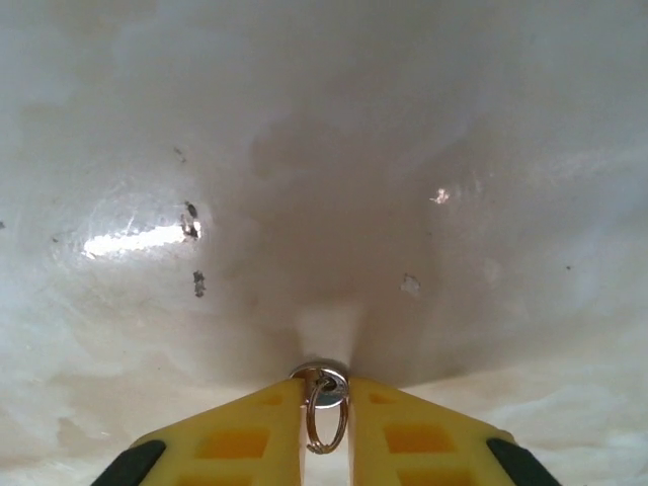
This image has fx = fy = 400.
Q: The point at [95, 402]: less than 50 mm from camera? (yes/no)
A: no
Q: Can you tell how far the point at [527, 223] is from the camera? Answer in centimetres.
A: roughly 6.9 cm
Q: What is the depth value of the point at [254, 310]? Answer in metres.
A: roughly 0.079 m
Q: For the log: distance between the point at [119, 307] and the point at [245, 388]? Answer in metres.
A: roughly 0.034 m
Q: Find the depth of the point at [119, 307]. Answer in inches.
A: roughly 3.1 in
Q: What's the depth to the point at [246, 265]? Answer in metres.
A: roughly 0.072 m
